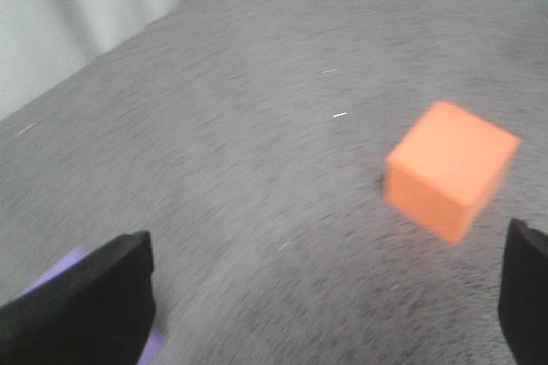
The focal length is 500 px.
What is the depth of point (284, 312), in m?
0.326
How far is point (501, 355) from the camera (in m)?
0.307
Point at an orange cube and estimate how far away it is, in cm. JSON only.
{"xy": [446, 170], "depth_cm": 30.2}
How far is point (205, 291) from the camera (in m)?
0.337
